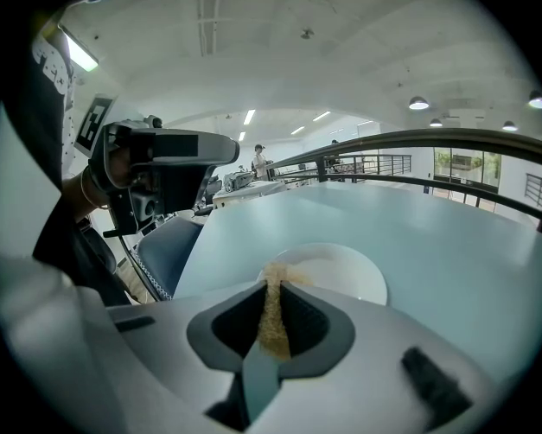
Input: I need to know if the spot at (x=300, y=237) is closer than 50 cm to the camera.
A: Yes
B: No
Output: A
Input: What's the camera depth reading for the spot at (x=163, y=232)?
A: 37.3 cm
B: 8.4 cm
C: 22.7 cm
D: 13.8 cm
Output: A
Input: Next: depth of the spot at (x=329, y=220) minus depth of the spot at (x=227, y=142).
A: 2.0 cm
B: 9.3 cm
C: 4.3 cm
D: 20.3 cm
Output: D
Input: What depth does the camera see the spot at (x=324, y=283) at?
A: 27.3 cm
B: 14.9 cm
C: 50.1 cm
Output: B
